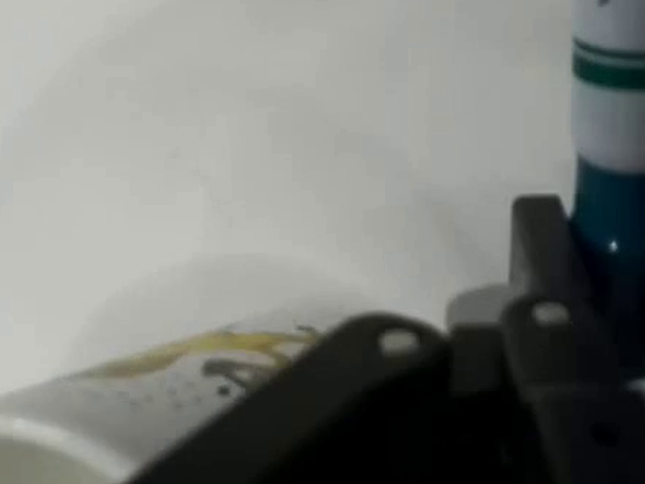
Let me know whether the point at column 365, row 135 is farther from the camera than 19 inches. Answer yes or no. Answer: No
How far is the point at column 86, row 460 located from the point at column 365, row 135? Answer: 3.3 inches
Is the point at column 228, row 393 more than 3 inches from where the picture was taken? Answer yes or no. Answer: Yes
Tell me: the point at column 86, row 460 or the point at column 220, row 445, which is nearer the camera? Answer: The point at column 220, row 445
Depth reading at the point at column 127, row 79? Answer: 9.1 inches
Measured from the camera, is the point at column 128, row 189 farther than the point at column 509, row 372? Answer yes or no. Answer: Yes
